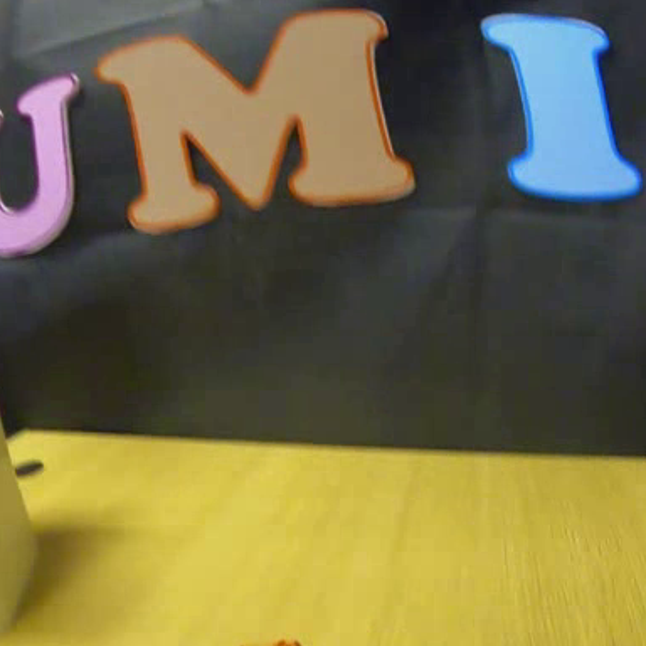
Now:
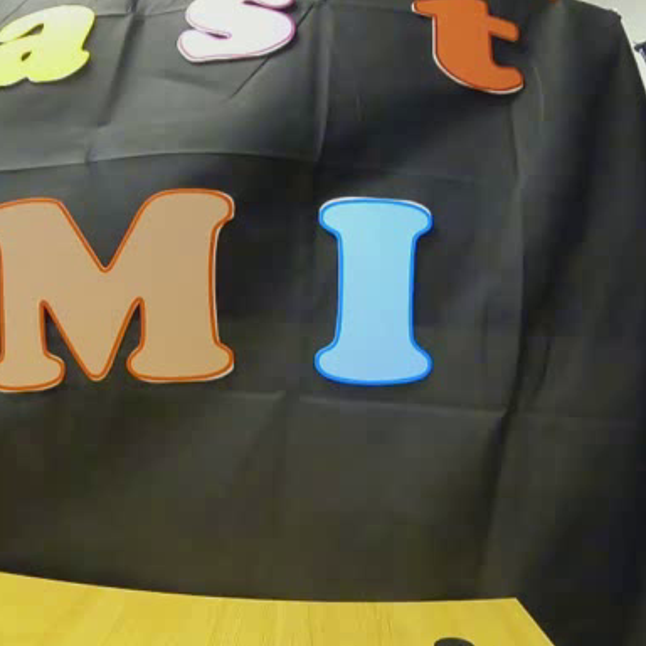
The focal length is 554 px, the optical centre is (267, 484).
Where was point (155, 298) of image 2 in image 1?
[313, 115]
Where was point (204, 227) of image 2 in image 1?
[356, 44]
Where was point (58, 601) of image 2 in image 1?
[228, 463]
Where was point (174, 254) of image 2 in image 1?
[326, 72]
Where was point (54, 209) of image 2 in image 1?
[180, 44]
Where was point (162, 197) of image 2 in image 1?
[302, 20]
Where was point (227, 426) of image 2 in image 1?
[413, 252]
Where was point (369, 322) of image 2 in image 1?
[563, 131]
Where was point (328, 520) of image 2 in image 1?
[540, 362]
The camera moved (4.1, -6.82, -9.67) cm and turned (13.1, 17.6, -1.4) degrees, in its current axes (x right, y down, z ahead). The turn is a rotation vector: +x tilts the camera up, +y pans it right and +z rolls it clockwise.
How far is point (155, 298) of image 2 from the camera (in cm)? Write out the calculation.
Match in image 1: (313, 115)
Lens distortion: too large to triangulate
Depth: about 68.4 cm
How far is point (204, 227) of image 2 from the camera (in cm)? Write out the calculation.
Match in image 1: (356, 44)
Lens distortion: too large to triangulate
Depth: about 65.7 cm
